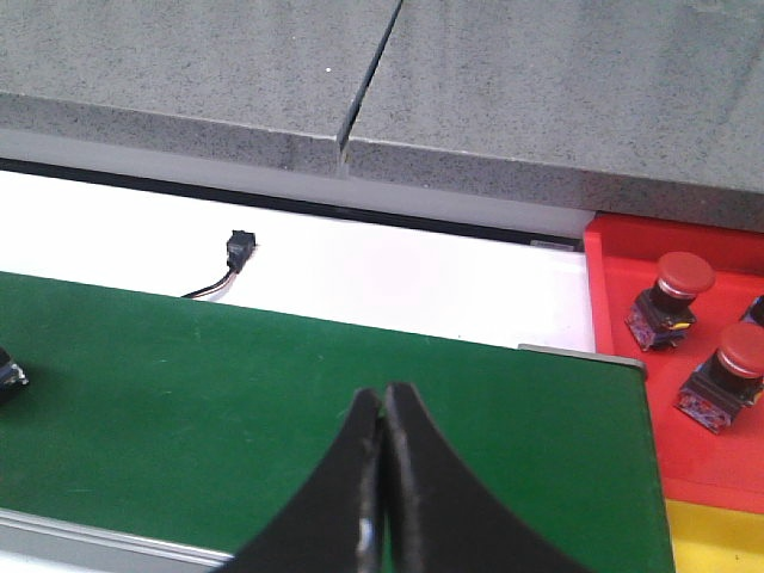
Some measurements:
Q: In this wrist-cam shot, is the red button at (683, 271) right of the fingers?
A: yes
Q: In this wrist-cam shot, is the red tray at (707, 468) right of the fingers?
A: yes
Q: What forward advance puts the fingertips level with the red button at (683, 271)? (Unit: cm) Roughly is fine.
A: around 29 cm
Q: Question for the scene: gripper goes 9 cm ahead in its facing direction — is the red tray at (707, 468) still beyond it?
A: yes
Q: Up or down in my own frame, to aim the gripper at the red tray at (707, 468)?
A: down
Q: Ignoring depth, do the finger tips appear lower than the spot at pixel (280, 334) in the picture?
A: yes
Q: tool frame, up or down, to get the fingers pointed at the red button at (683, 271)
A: down
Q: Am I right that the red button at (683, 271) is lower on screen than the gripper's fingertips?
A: no
